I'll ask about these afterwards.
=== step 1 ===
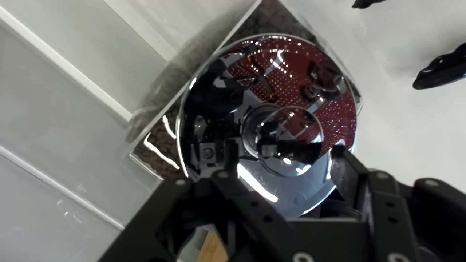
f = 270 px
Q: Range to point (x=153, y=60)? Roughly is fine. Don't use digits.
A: thirty-five centimetres
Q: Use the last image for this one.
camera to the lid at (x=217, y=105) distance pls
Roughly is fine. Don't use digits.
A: seventeen centimetres
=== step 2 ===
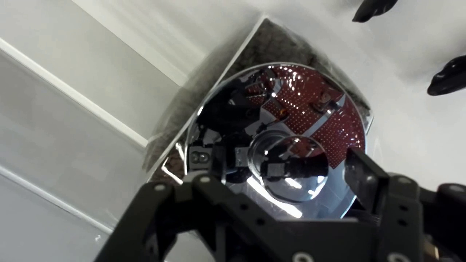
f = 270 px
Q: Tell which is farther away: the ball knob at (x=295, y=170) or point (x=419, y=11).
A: point (x=419, y=11)
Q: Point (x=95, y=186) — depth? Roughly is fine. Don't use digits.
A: twenty-nine centimetres
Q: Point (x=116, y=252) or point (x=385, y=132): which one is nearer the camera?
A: point (x=116, y=252)
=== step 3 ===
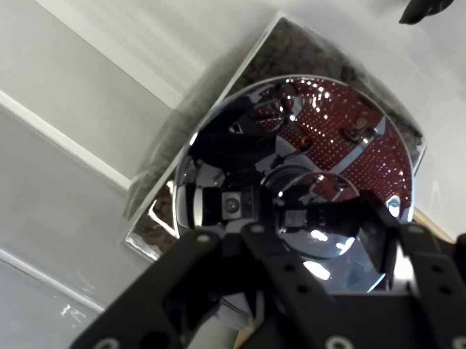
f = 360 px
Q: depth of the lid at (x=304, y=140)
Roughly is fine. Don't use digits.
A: eighteen centimetres
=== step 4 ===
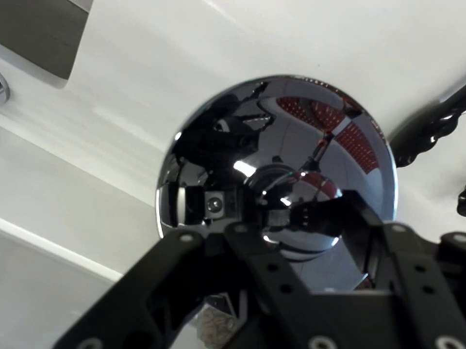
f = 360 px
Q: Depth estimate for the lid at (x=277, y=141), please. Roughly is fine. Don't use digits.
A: eighteen centimetres
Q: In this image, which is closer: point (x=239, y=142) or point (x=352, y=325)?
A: point (x=352, y=325)
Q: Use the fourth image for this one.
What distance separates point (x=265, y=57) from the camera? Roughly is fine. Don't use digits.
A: thirty centimetres
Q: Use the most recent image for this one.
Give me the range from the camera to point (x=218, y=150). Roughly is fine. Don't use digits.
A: eighteen centimetres
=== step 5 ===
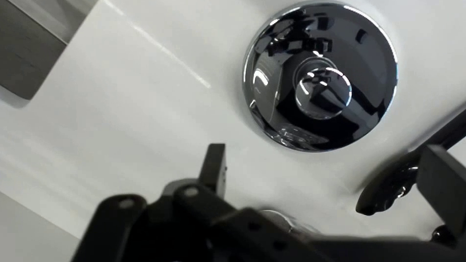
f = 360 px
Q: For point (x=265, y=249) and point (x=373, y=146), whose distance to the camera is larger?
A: point (x=373, y=146)
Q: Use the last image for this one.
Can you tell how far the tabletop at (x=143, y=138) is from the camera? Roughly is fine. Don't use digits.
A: thirty-four centimetres
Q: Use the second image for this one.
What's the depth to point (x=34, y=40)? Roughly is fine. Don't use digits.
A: twenty-nine centimetres
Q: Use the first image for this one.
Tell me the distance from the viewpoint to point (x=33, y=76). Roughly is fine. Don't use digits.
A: twenty-seven centimetres
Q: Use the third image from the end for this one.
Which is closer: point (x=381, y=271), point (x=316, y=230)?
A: point (x=381, y=271)
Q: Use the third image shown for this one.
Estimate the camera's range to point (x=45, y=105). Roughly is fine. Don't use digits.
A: thirty-two centimetres
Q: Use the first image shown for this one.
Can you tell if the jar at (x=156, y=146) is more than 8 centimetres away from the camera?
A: yep
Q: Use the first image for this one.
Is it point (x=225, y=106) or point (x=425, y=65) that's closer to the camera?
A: point (x=225, y=106)
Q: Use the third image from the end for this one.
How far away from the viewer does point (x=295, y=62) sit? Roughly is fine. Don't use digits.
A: twenty centimetres
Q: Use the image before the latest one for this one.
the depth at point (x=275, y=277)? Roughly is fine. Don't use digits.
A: nine centimetres
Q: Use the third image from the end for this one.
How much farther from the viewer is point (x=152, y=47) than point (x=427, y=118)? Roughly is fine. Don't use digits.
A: five centimetres
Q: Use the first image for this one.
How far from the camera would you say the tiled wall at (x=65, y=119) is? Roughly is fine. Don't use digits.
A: twenty-eight centimetres
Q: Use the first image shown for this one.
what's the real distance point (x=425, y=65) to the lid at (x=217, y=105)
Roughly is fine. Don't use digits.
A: twenty-three centimetres
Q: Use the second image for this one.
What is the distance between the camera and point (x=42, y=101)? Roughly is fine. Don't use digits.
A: twenty-nine centimetres
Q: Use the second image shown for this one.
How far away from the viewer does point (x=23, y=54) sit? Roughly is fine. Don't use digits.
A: twenty-eight centimetres
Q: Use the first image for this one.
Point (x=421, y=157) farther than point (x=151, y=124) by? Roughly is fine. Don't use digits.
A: fifteen centimetres
